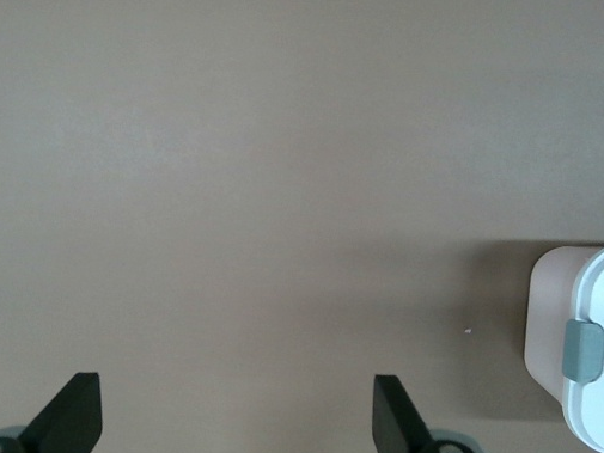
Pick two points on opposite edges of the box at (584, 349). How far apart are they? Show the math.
Physical size ≈ 21.3 cm
Edges: (584, 248), (584, 442)
Size in the image = 442 − 248 = 194 px
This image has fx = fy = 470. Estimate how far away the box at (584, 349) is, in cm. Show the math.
Distance = focal length × physical size ÷ size in the image = 470 × 21.3 ÷ 194 = 51.6 cm
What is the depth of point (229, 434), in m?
0.65
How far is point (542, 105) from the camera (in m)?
0.61
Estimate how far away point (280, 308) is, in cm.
63.9
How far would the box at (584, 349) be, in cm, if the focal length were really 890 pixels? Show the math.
Distance = focal length × physical size ÷ size in the image = 890 × 21.3 ÷ 194 = 97.7 cm
